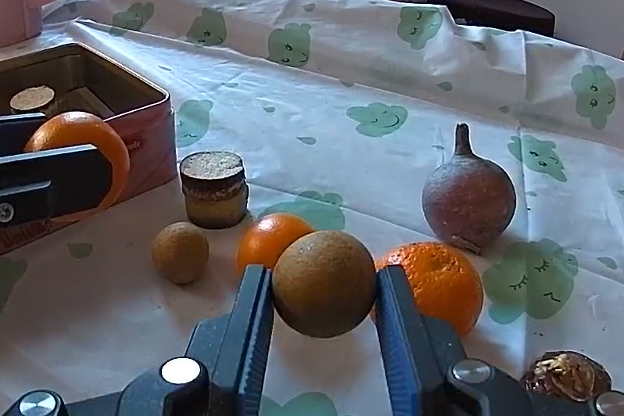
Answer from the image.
**A person stands across from the camera looking straight at it. To that person, is the orange near <442, 277> on the right or left side of the brownish-yellow round fruit near <324, 274>?**
left

**Sliding a ruler held flat across the picture from its top edge downward, which of the small brown fruit near <468, 196> or the orange near <442, 277> does the ruler reach first?**
the small brown fruit

**Is `depth(the brownish-yellow round fruit near <324, 274>) - depth(the small brown fruit near <468, 196>)` positive or negative?**
negative

**In OpenGL-style texture coordinates with v = 0 at the bottom of the image, which has the smaller v, the orange near <442, 277> or the small brown fruit near <468, 196>?**
the orange

**Would an on-camera flash light the brownish-yellow round fruit near <324, 274> less strongly than the small brown fruit near <468, 196>?**
no

**If I put my fingers on the left side of the brownish-yellow round fruit near <324, 274>, from the camera's view, are they between the brownish-yellow round fruit near <324, 274> and the orange near <442, 277>?**
no

